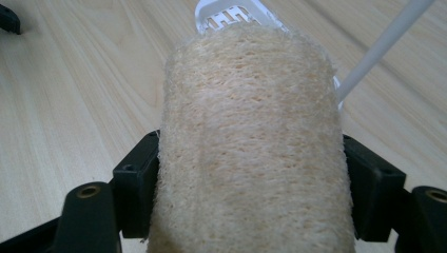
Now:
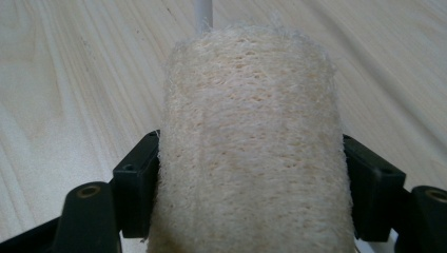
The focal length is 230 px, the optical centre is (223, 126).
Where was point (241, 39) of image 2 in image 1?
moved
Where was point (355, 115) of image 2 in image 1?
[304, 26]
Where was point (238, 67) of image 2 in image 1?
moved
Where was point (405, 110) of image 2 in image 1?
[334, 23]
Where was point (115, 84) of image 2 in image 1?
[162, 17]
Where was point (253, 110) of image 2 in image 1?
moved
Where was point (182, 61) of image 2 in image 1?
moved
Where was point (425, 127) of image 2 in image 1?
[346, 31]
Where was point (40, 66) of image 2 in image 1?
[116, 11]
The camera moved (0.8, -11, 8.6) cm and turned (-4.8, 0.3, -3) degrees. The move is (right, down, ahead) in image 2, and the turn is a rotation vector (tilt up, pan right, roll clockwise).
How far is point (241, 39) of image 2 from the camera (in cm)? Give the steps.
Same point in image 1: it moved, so can't triangulate
Depth by eye ≈ 6.8 cm
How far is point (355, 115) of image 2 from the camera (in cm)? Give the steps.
Same point in image 1: (304, 26)
Lens distortion: small
Without the rotation = (304, 26) rotated by (4.8, -0.3, 3) degrees = (312, 7)
Disparity in y = 7 - 115 = -108 px
Pixels from centre = 7 - 126 = -119 px
Depth = (focal length * move down - pixels from centre * move ahead) / disparity = (230 * (-11) - (-119) * 8.6) / (-108) = (-2530 - (-1023.4)) / (-108) = -1506.6 / (-108) = 13.9 cm
